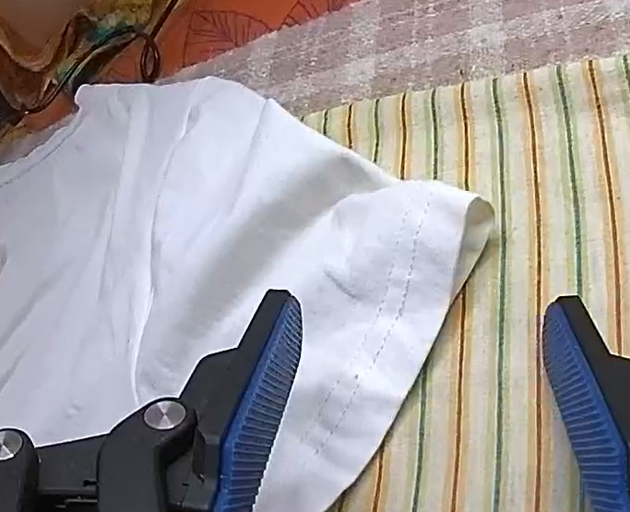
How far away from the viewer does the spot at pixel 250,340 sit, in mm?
Roughly 104 mm from the viewpoint.
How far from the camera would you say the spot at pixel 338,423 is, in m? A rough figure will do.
Estimated at 0.13 m.
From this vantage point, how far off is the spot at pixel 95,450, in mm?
Somewhere near 82 mm.
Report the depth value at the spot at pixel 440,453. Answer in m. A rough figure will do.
Estimated at 0.12 m.
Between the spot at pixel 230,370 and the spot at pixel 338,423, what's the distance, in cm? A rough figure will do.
Close to 5 cm.
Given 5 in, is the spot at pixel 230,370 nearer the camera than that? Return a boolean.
true
